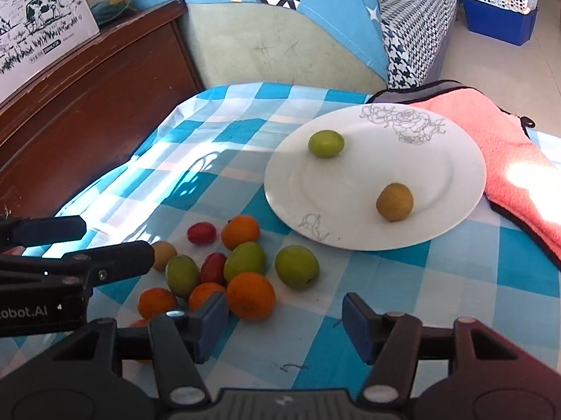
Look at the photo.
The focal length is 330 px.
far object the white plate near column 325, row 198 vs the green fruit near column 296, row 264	The white plate.
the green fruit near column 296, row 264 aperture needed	1.3 inches.
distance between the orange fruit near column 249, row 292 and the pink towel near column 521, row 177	9.3 inches.
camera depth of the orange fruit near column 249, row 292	8.3 inches.
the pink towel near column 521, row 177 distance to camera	8.6 inches.
